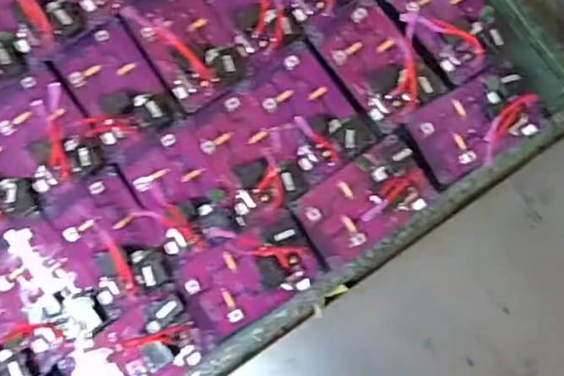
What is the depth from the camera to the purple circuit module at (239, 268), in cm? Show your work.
Edges: (187, 307), (305, 237)
Real span across the line of sight ≈ 14.0 cm
Apparent span = √((305 - 187)² + (307 - 237)²) = 137 px
Focal length ≈ 650 px
Distance from the camera = focal length × real span / apparent span = 650 × 14.0 / 137 = 66.4 cm
